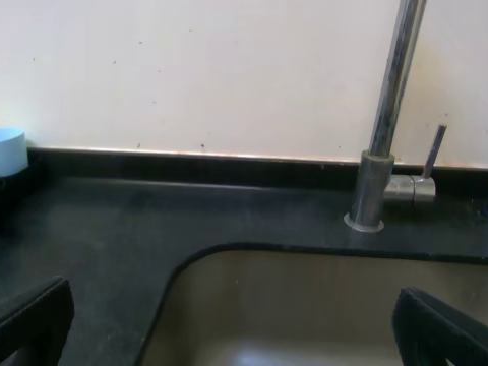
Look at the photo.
The gap from the gripper tips to the faucet is around 335 mm.
